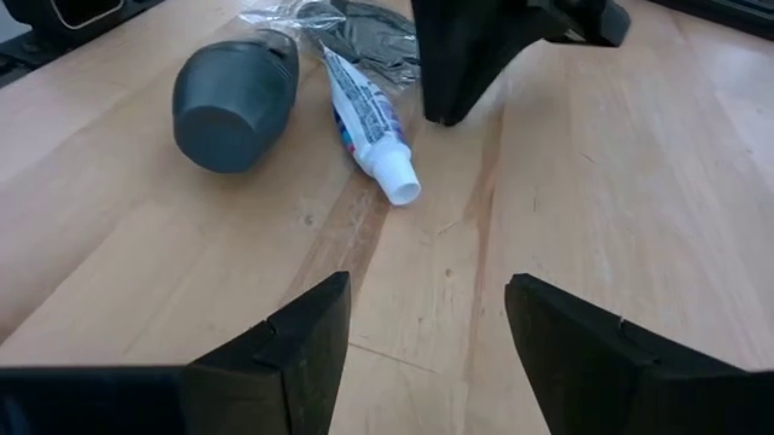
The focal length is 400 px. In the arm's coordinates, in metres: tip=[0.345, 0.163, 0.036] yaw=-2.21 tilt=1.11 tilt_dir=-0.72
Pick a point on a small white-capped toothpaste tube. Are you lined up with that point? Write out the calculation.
Small white-capped toothpaste tube: at (368, 121)
Going straight down, the gripper lands at: (400, 349)
Gap right in the image: about -0.018 m
Gap up in the image: about 0.098 m
Image right, in the arm's axes = (cos(yaw), sin(yaw)) = (cos(-2.21), sin(-2.21)) = (-0.597, -0.803)
Image up, in the arm's axes = (-sin(yaw), cos(yaw)) = (0.803, -0.597)
Move = gap right * image right + gap up * image up = -0.018 * (-0.597, -0.803) + 0.098 * (0.803, -0.597) = (0.089, -0.044) m
Goal = tip + move = (0.345, 0.163) + (0.089, -0.044) = (0.434, 0.119) m
Distance to move = sqrt(0.089^2 + (-0.044)^2) = 0.099 m
Lined up (within 0.02 m)? 0.099 >= 0.02, so no
